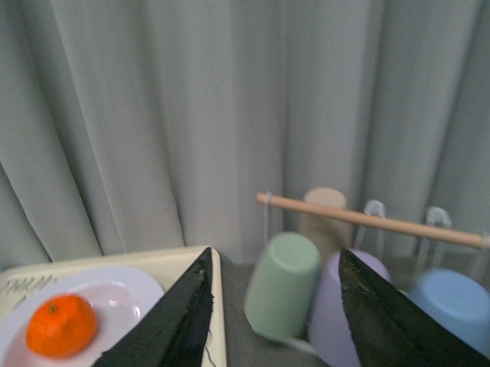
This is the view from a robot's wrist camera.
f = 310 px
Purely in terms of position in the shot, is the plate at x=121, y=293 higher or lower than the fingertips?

lower

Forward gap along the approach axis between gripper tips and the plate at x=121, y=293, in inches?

9.5

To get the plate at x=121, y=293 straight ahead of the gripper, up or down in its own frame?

down

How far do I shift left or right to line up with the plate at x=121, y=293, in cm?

left by 19.7

